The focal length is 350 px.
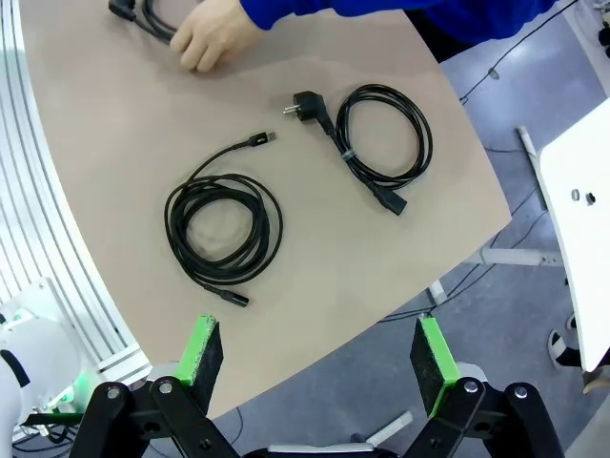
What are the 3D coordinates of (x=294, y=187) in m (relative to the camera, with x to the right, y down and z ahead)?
(-0.015, -0.065, 0.438)

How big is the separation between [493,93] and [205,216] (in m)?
1.859

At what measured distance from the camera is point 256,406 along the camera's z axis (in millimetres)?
1302

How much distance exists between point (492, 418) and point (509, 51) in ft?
7.470

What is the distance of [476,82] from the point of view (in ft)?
5.222

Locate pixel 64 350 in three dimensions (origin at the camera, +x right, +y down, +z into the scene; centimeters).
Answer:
(-40.9, 19.0, 45.5)

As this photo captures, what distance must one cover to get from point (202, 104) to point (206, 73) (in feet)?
0.152

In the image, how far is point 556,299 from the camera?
1.702 meters

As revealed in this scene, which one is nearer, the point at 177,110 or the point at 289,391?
the point at 177,110

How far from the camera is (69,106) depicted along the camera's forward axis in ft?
1.205

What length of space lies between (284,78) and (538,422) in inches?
18.36

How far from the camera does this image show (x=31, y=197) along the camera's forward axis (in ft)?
1.563

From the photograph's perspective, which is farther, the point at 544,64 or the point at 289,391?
the point at 544,64

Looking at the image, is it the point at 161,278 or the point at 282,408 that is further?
the point at 282,408

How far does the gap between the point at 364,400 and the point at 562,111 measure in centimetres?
222.3

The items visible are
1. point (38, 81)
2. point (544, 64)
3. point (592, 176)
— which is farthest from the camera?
point (544, 64)

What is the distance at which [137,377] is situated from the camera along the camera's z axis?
1.692 ft

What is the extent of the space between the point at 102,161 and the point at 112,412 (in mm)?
399

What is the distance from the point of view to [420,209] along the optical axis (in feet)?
1.577

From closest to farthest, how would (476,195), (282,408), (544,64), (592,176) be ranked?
(476,195), (592,176), (282,408), (544,64)

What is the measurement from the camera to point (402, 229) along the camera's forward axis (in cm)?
47.3

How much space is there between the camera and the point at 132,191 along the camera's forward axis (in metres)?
0.391

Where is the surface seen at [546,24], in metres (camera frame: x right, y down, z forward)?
(1.865, -1.660, 1.810)
